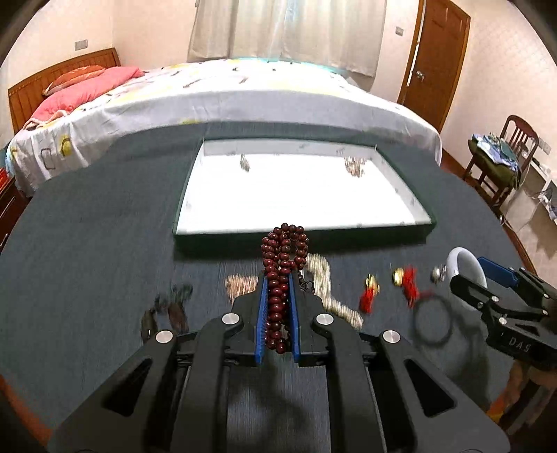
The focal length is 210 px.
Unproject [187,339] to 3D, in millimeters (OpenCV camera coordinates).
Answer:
(-34, 43, 67)

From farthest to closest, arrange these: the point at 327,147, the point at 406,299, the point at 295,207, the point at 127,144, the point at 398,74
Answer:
the point at 398,74 > the point at 127,144 > the point at 327,147 > the point at 295,207 > the point at 406,299

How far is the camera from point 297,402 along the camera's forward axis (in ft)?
0.416

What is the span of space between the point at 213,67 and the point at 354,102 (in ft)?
3.241

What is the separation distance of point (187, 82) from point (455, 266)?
0.912m

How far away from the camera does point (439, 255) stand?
0.245 m

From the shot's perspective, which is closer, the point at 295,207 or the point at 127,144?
the point at 295,207

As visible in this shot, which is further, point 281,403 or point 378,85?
point 378,85

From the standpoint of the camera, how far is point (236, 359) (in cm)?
6.0

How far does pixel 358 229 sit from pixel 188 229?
0.191 m

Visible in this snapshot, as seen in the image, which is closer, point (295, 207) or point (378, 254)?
point (378, 254)

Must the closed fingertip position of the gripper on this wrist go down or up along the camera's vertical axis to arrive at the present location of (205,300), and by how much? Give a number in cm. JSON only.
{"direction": "down", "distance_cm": 3.5}

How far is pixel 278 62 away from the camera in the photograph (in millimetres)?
1435

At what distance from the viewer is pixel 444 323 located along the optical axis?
17.4 cm

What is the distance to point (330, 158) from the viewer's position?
0.381 meters

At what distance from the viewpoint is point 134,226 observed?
23.2 centimetres

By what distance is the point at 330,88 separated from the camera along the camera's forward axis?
24.50 inches

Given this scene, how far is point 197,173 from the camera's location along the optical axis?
0.302m

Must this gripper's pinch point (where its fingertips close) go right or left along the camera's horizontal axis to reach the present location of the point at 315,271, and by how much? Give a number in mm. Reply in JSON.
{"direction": "right", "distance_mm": 37}

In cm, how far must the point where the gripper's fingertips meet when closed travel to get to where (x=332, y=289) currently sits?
9.5

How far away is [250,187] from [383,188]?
0.732 feet

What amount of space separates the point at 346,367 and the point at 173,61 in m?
2.256

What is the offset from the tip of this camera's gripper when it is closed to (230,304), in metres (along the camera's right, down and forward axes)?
(-0.044, 0.037, 0.053)

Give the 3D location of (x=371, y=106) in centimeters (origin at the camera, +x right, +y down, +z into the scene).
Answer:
(27.5, -35.0, 52.4)

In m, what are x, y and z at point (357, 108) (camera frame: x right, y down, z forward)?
(0.229, -0.337, 0.528)

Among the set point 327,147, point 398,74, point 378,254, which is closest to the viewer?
point 378,254

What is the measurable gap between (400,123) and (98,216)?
0.792m
